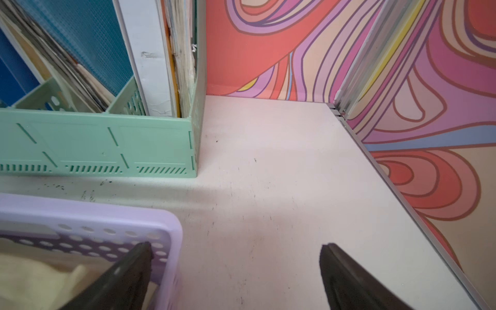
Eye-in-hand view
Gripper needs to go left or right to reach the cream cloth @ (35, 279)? Left.
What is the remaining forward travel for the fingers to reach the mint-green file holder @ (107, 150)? 118 millimeters.
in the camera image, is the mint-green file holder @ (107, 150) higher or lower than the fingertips Higher.
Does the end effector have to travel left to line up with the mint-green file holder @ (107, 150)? Yep.
